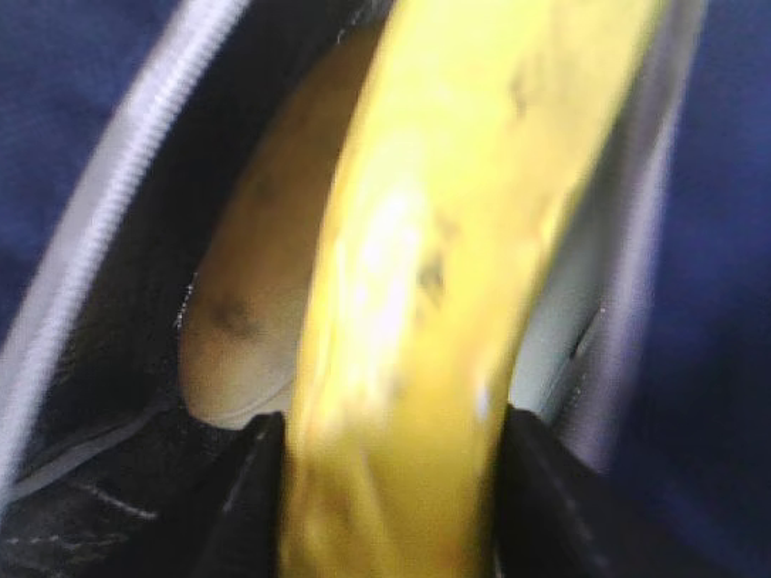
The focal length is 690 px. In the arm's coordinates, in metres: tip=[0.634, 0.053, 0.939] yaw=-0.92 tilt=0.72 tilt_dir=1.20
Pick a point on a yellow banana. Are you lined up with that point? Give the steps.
Yellow banana: at (422, 342)
Spot straight below the gripper: (390, 461)
Error right in the image ≈ 0.016 m
Error up in the image ≈ 0.016 m
Image right, in the arm's axes = (cos(yaw), sin(yaw)) = (cos(-0.92), sin(-0.92)) = (0.606, -0.796)
Image up, in the arm's axes = (-sin(yaw), cos(yaw)) = (0.796, 0.606)
Move = error right · image right + error up · image up = 0.016 · (0.606, -0.796) + 0.016 · (0.796, 0.606) = (0.022, -0.003) m
New position = tip + move = (0.634, 0.053) + (0.022, -0.003) = (0.656, 0.050) m
Distance to move = √(0.022² + (-0.003)²) = 0.022 m
Lined up (within 0.02 m)? 0.022 ≥ 0.02, so no
